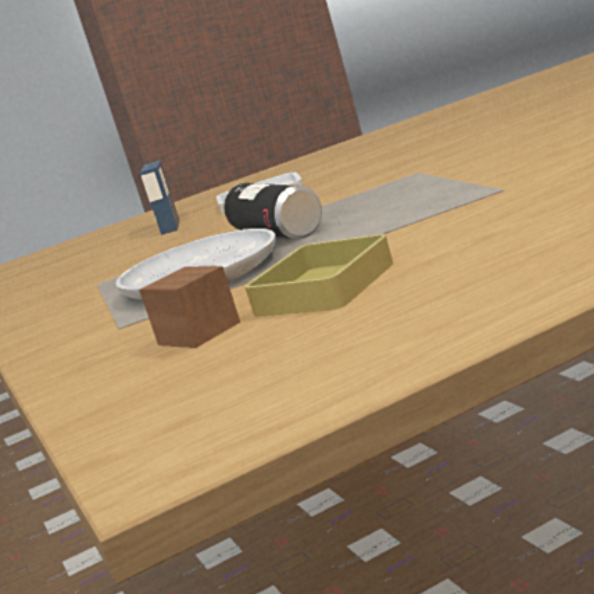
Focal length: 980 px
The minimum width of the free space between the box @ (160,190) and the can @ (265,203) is 156 millimetres.
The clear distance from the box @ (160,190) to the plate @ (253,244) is 203 millimetres.
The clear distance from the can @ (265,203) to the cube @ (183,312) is 184 millimetres.
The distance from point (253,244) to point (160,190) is 263 millimetres.
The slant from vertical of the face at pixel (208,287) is 0°.
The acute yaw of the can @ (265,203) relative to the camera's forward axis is 24°.
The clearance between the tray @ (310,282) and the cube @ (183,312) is 13 millimetres.
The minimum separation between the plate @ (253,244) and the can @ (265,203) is 7 millimetres.
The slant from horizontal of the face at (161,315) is 90°.
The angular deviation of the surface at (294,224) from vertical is 0°.
